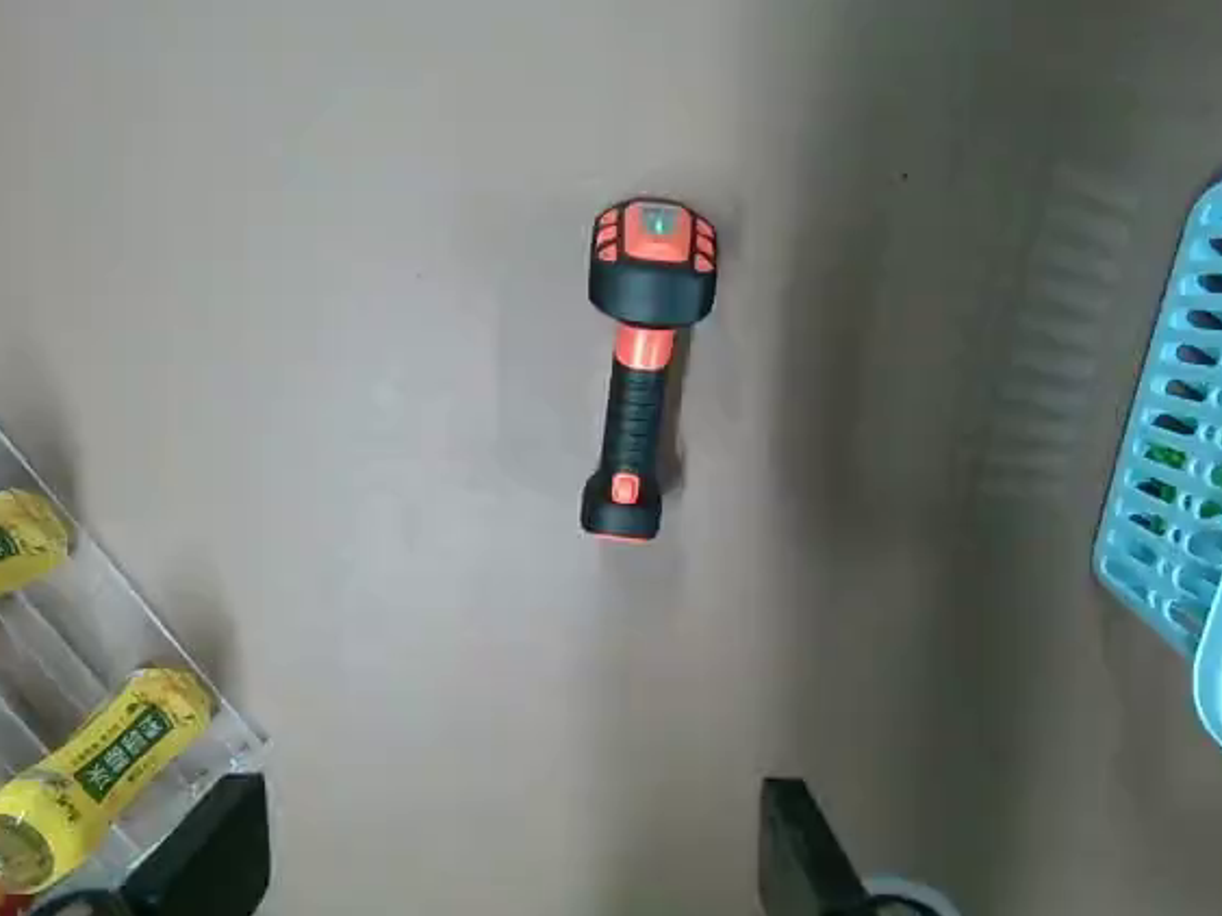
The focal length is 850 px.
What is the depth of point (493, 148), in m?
0.51
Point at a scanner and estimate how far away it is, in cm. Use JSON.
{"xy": [630, 372], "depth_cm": 47.0}
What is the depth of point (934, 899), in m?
0.63
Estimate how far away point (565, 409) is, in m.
0.55
